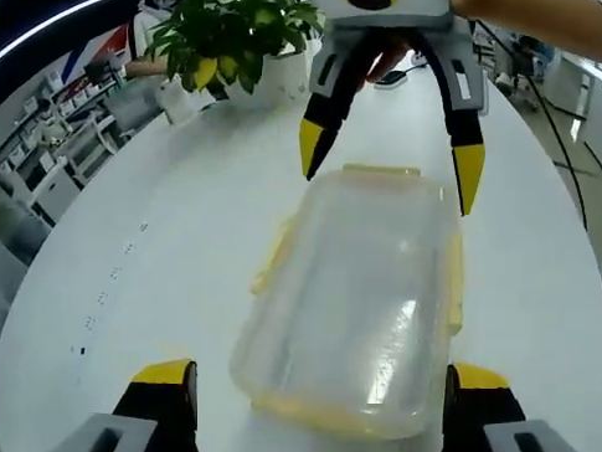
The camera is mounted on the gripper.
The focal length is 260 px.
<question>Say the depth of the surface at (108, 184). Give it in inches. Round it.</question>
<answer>23</answer>
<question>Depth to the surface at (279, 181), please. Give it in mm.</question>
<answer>337</answer>
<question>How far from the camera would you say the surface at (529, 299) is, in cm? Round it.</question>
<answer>15</answer>
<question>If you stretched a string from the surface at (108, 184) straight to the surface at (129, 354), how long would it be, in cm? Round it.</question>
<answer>56</answer>
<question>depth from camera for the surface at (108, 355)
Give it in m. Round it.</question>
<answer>0.22</answer>
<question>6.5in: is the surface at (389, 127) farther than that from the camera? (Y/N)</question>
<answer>Y</answer>
